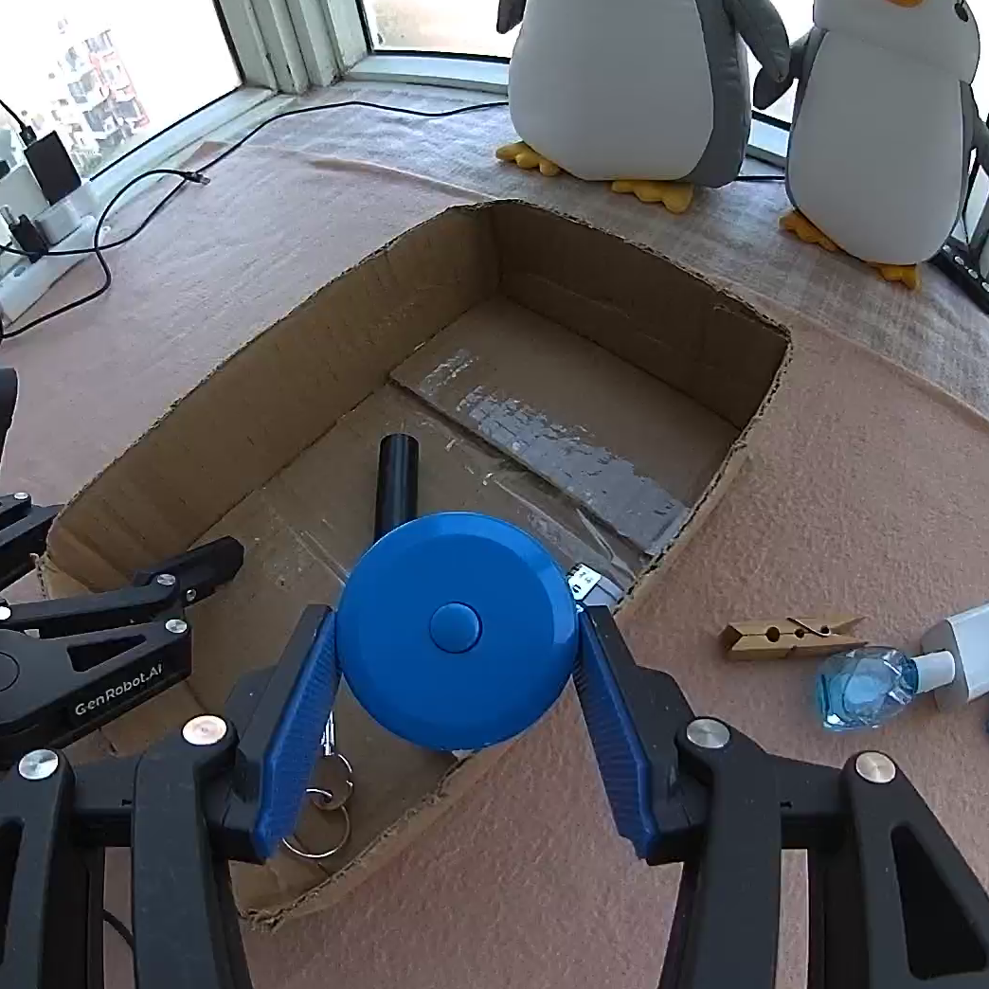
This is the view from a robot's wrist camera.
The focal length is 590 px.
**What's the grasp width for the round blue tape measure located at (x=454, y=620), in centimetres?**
around 4.7 cm

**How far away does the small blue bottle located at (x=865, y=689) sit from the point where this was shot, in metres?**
around 0.157 m

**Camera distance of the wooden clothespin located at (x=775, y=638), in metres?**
around 0.183 m

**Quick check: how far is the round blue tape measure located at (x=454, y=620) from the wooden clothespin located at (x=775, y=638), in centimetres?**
around 14.2 cm

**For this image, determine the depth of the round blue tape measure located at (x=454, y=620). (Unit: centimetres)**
around 10.8 cm

